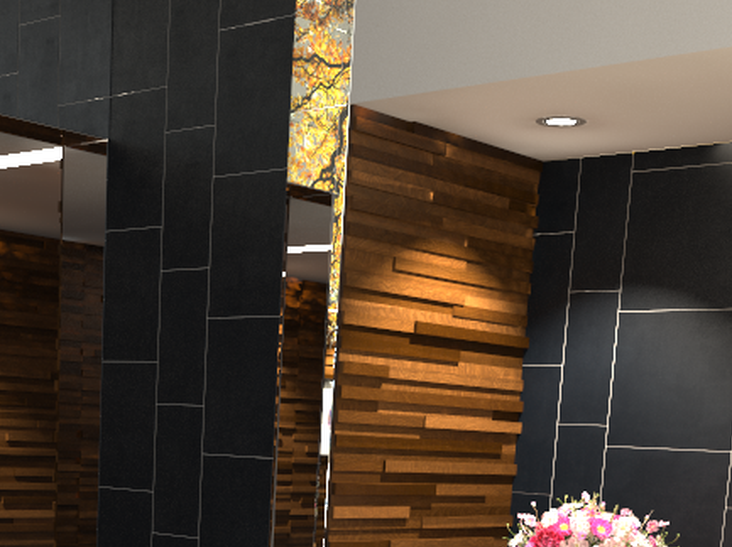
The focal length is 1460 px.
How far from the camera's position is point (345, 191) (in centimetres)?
592

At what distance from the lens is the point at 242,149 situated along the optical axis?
6274 mm

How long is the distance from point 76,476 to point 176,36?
6.28 feet

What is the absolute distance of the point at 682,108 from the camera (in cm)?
584

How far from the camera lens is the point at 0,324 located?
9.85 meters

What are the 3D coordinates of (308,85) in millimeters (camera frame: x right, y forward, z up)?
(-229, 6087, 683)

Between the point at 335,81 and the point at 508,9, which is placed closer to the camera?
the point at 508,9

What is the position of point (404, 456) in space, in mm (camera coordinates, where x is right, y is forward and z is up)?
(169, 6161, -735)

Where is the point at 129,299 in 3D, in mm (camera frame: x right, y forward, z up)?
(-1036, 6626, -105)

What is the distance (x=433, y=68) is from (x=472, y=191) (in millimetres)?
922

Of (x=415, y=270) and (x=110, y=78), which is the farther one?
(x=110, y=78)

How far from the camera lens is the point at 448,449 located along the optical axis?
6.38 m

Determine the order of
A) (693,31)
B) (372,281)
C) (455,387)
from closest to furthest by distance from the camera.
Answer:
(693,31), (372,281), (455,387)

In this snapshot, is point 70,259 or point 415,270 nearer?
point 415,270

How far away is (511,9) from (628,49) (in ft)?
1.63

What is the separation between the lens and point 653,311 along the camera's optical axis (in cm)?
647

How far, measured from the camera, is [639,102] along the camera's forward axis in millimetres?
5755

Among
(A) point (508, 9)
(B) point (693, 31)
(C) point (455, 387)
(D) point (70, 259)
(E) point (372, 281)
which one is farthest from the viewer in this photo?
(D) point (70, 259)

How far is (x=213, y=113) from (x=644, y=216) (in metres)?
1.84

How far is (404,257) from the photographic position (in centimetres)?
617

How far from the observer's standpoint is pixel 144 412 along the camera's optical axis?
21.3ft

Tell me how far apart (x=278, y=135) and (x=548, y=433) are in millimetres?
1767

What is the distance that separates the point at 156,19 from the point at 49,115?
595mm
